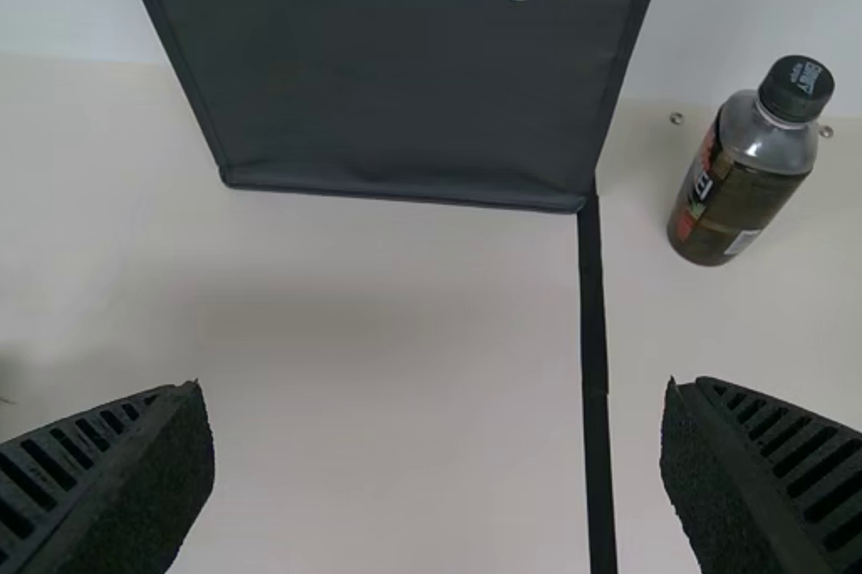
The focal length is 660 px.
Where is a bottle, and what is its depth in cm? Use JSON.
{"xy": [760, 146], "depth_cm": 42.4}
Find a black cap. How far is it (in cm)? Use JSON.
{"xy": [797, 88], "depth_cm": 39.6}
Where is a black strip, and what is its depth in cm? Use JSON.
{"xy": [589, 230], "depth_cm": 53.7}
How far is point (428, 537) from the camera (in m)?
0.422
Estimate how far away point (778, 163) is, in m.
0.426
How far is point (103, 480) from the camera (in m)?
0.084
